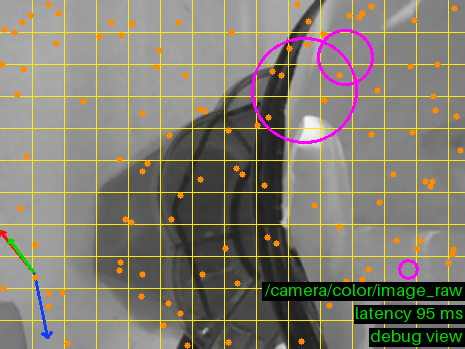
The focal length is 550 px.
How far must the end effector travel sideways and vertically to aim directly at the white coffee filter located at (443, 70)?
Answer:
0.055 meters to the right, 0.030 meters up
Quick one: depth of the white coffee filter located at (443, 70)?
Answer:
0.122 meters
